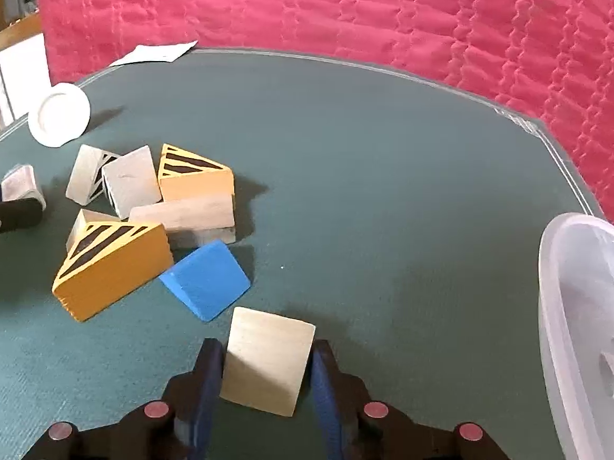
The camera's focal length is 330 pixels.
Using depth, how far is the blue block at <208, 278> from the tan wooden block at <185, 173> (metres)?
0.062 m.

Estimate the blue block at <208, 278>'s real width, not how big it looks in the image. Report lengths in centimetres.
3.1 cm.

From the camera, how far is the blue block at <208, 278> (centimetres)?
14.3 cm.

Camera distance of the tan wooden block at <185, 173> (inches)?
6.6 in.

